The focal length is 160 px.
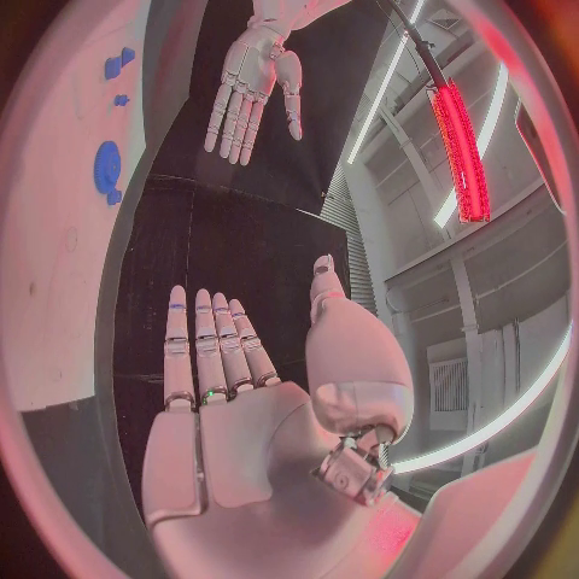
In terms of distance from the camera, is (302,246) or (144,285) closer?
(144,285)

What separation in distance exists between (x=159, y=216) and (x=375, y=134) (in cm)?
299.3

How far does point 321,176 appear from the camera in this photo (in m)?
1.063

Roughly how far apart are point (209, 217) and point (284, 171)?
52.9 centimetres

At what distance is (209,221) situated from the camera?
0.768 metres

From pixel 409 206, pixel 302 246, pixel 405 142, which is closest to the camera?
pixel 302 246

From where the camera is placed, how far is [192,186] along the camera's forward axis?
756mm

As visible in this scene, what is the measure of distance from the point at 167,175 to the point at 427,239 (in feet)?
9.185

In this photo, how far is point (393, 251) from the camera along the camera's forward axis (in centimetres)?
206.7

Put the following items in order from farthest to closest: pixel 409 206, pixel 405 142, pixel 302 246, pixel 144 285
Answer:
1. pixel 409 206
2. pixel 405 142
3. pixel 302 246
4. pixel 144 285

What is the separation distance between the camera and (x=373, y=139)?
1981 mm

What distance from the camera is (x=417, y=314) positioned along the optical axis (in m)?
1.551

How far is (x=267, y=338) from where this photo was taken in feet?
2.532

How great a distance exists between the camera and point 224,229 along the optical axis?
0.800 meters

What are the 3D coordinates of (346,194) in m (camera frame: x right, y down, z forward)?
(0.736, -0.873, 1.684)

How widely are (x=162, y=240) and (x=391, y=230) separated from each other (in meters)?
2.735

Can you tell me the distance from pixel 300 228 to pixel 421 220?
2025 millimetres

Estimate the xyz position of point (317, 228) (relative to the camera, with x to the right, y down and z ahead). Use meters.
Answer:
(0.254, -0.354, 1.148)

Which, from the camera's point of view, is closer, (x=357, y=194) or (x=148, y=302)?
(x=148, y=302)

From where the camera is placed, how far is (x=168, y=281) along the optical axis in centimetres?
64.0

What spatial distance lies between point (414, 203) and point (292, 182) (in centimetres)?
208.1

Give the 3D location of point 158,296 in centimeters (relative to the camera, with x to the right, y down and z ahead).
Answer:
(-56.7, 2.8, 61.0)

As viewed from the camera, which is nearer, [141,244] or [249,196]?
[141,244]
